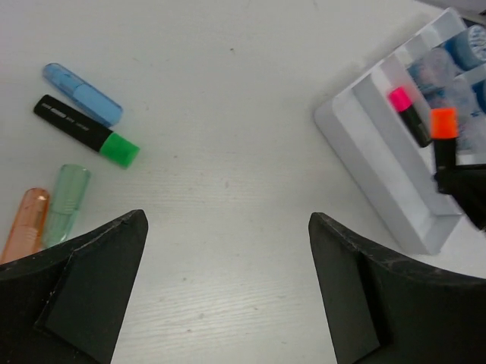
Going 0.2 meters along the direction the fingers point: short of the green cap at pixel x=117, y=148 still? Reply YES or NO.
NO

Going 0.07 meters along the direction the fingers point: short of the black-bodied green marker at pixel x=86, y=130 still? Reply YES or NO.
YES

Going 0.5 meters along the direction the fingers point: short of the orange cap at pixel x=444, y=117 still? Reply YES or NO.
NO

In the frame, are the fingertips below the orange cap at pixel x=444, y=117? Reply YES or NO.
YES

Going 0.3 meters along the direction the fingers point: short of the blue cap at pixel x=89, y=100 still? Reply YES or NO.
NO

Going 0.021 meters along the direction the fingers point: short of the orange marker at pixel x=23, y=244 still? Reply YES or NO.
YES

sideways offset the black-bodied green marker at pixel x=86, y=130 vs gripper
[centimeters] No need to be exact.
15 centimeters to the left

